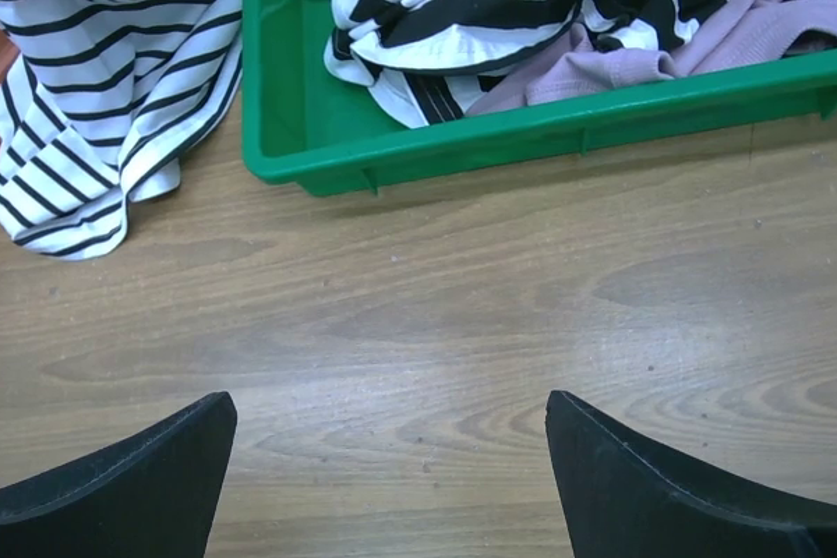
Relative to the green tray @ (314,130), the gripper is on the right.
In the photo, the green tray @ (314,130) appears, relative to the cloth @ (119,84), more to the right.
